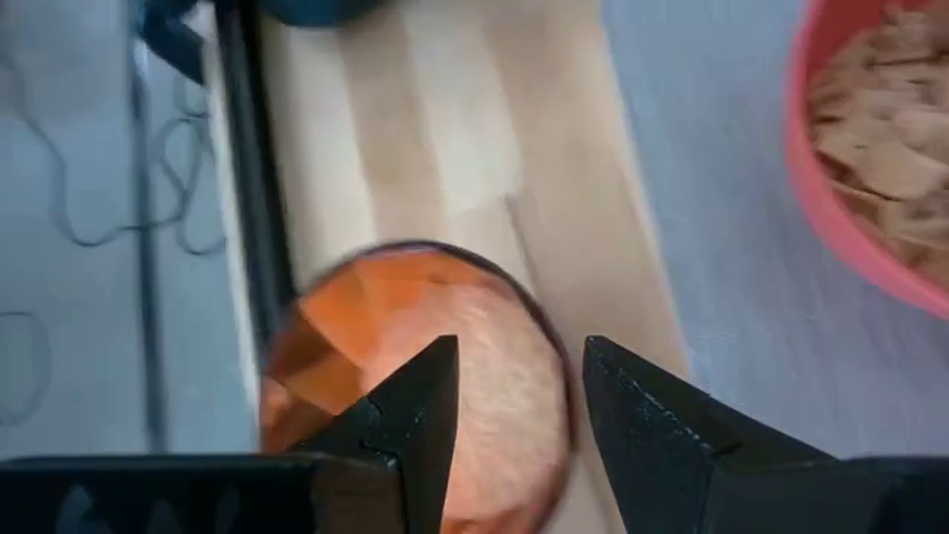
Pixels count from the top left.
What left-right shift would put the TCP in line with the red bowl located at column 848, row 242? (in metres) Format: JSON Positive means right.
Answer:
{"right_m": 0.099}
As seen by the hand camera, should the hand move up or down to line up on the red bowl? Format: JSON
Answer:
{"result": "up"}
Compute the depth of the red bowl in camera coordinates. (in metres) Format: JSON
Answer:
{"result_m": 0.140}
